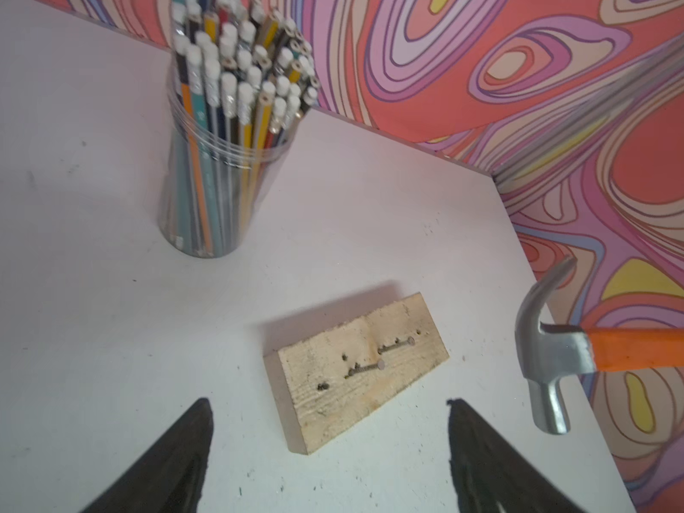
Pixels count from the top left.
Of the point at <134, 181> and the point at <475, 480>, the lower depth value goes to the point at <475, 480>.
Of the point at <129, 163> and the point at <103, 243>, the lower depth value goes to the point at <103, 243>.
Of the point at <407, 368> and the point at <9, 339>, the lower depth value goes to the point at <9, 339>.
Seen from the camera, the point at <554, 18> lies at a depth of 46 cm.
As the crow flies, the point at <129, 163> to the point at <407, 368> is 34 cm.
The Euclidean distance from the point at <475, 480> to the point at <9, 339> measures 28 cm.
